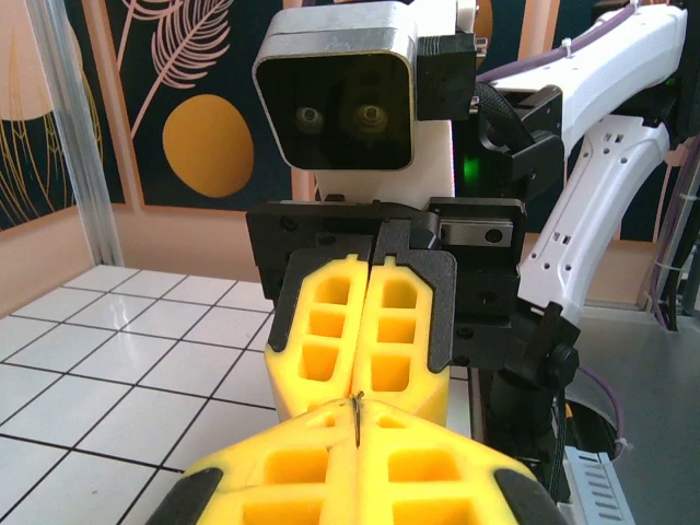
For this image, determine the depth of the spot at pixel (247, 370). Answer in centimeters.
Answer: 55 cm
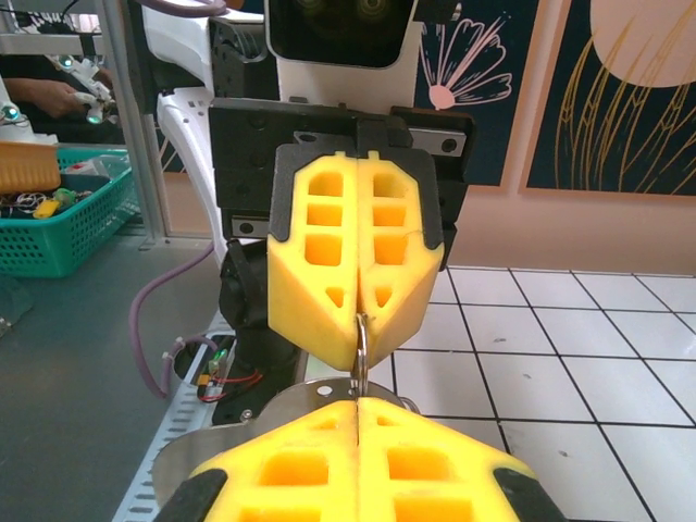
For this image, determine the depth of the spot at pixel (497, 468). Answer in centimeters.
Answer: 6 cm
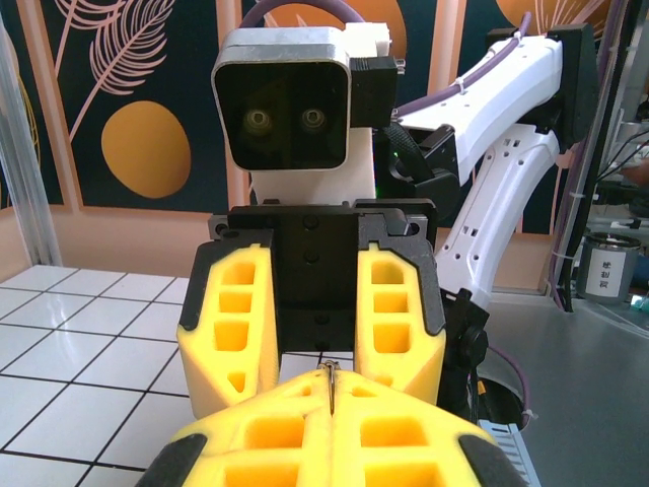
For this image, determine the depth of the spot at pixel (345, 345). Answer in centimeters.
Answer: 18 cm
